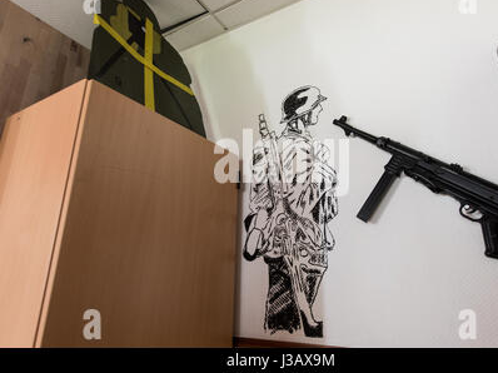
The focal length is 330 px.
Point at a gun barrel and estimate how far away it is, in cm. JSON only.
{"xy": [355, 132], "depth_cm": 111.6}
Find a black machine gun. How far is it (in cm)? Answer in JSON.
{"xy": [452, 184], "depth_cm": 94.0}
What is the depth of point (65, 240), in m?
0.730
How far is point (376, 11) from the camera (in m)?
1.220
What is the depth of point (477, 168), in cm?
95.4
